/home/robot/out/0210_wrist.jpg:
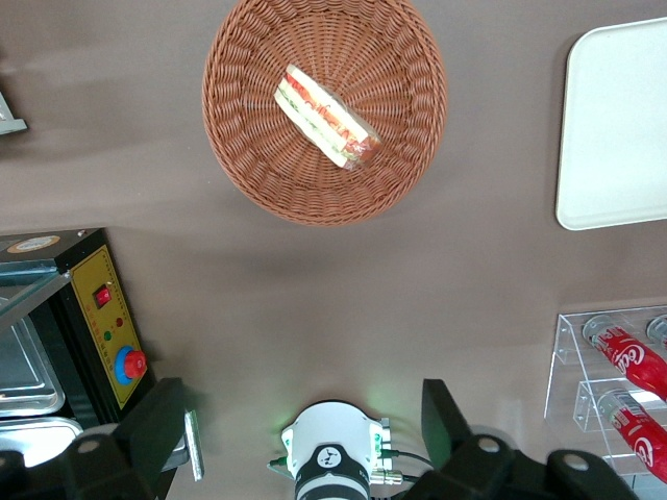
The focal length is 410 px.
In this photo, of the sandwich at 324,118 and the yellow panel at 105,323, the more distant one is the yellow panel.
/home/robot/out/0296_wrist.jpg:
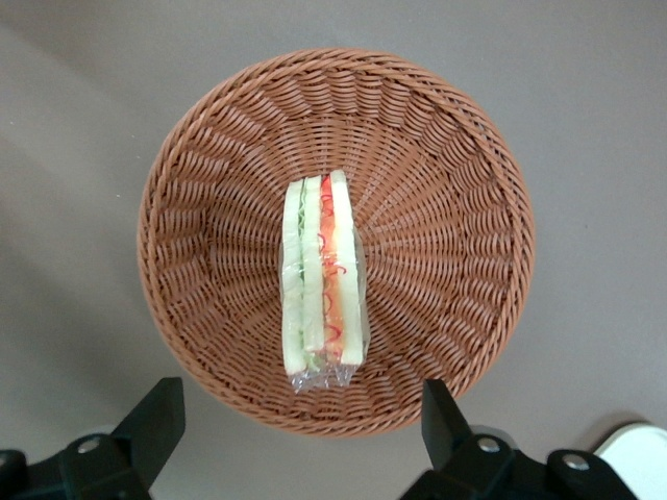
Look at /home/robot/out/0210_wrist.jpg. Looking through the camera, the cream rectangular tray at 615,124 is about 54.4 cm away.
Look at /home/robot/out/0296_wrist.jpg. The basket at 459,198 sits 33.0 cm from the camera.
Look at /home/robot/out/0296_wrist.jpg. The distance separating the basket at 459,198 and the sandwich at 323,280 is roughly 14.6 cm.
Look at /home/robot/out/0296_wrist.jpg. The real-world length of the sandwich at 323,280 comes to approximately 15.0 cm.
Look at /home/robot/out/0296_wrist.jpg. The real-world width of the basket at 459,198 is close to 29.0 cm.
